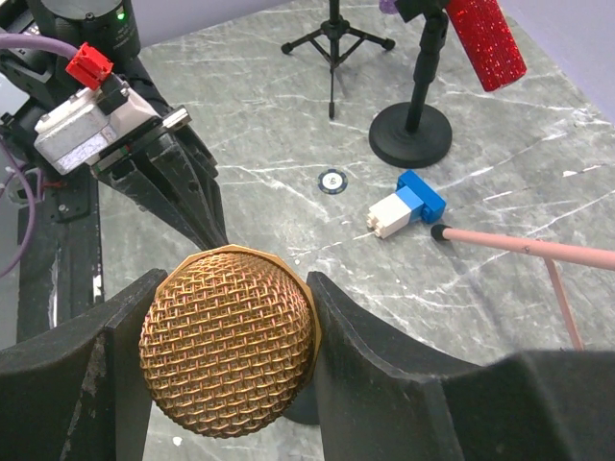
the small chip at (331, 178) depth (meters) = 0.574
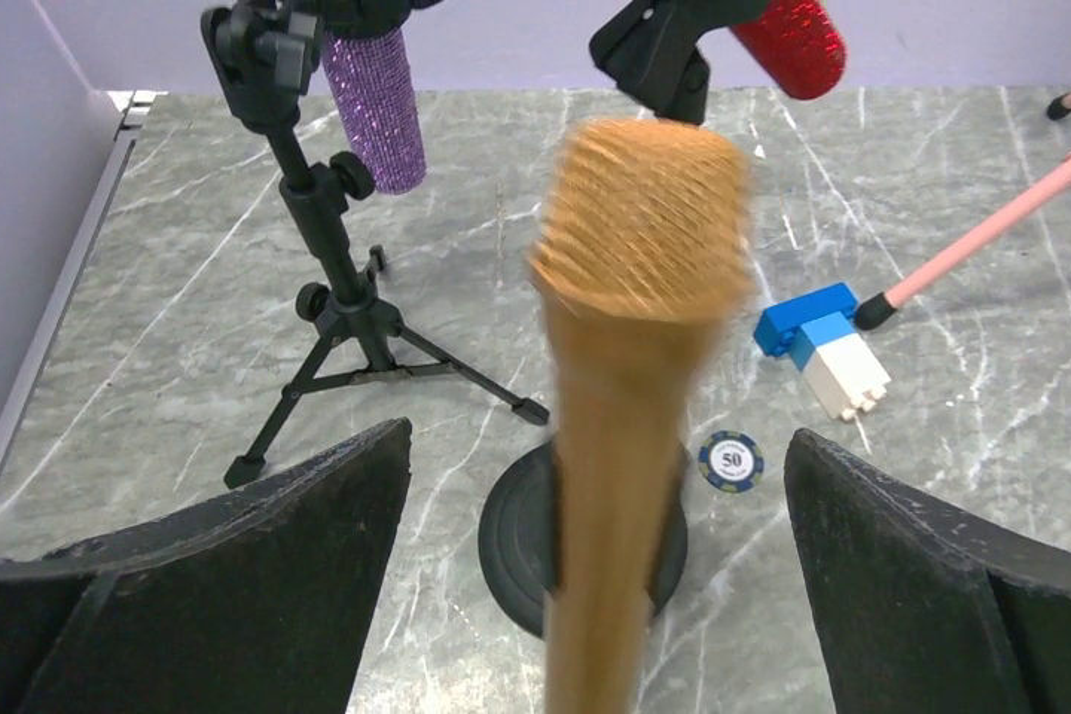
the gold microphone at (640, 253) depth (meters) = 0.128
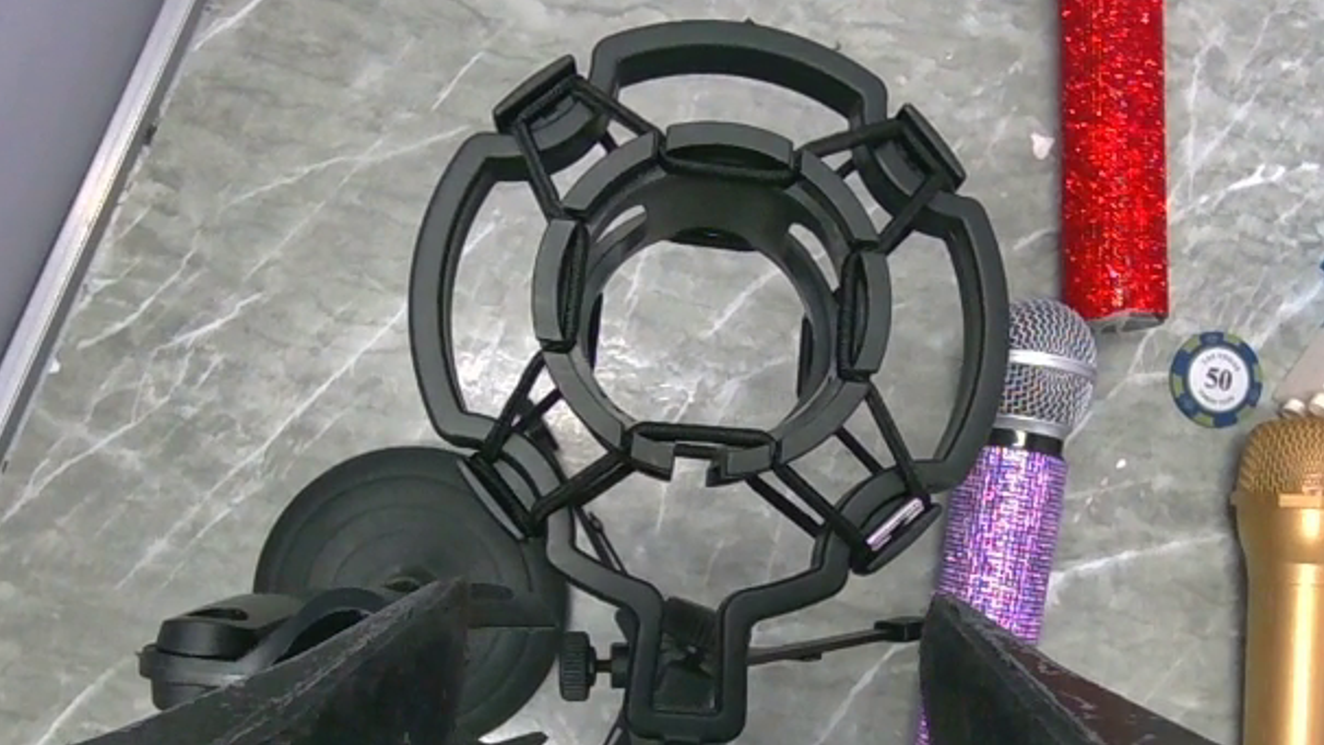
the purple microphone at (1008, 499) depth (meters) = 0.344
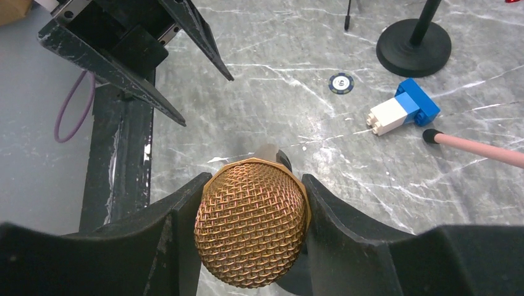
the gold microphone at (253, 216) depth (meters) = 0.097
